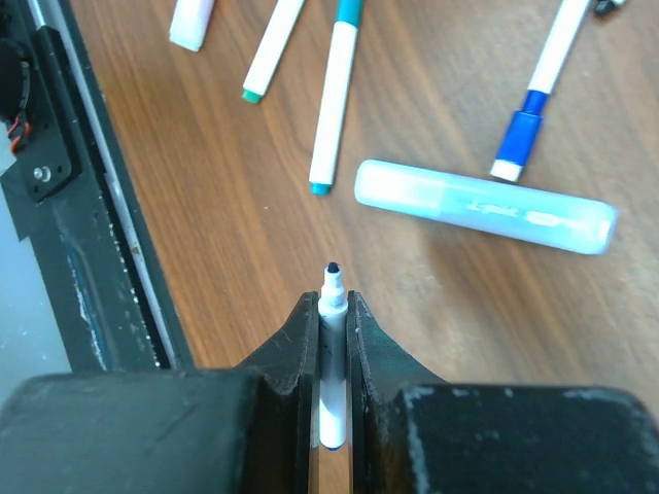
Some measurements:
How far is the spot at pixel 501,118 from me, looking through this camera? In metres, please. 0.194 meters
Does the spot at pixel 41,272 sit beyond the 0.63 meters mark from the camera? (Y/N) N
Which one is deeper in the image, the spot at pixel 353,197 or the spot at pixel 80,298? The spot at pixel 80,298
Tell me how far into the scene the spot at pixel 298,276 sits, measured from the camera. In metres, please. 0.255 meters
